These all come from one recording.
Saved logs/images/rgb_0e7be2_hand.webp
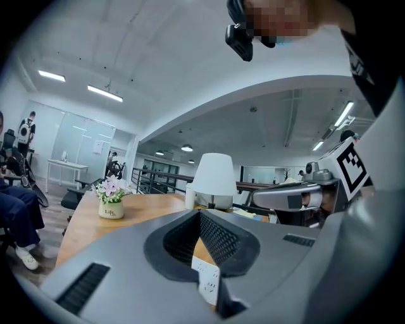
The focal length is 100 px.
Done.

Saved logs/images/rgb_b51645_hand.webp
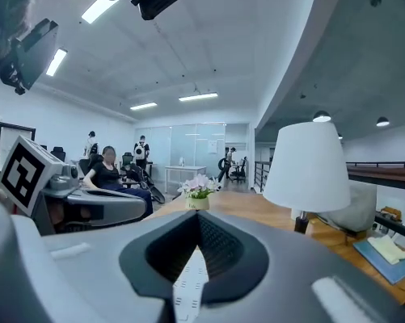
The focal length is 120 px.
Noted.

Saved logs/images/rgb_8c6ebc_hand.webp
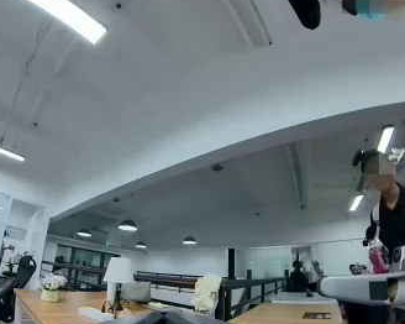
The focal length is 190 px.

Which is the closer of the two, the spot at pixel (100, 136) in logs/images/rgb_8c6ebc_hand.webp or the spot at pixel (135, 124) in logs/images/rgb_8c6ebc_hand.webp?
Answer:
Pretty sure it's the spot at pixel (135, 124) in logs/images/rgb_8c6ebc_hand.webp.
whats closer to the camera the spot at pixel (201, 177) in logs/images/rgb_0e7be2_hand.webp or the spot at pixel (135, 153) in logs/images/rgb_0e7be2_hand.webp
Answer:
The spot at pixel (201, 177) in logs/images/rgb_0e7be2_hand.webp, I think.
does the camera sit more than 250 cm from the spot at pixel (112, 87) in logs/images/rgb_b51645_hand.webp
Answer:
Yes
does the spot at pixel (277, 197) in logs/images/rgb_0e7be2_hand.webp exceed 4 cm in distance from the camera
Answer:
Yes
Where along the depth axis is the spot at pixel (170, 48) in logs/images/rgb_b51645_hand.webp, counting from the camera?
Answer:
Its depth is about 219.7 cm.
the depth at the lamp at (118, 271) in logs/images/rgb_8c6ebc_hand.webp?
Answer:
Looks like 95.8 cm.
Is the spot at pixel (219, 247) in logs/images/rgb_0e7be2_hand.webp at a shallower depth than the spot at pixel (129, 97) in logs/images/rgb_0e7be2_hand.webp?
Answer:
Yes
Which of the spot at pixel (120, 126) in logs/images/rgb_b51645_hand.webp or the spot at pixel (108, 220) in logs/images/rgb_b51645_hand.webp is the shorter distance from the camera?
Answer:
The spot at pixel (108, 220) in logs/images/rgb_b51645_hand.webp is the nearer one.
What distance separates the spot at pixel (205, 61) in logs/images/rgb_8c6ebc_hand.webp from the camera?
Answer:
Estimated at 268.8 cm.
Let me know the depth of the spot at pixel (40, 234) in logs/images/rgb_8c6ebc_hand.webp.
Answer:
I'd estimate 319.2 cm.
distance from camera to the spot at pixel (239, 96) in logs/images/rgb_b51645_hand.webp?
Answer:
390.2 cm from the camera.
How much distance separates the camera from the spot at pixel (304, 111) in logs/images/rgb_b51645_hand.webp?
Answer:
That's 378.2 cm.
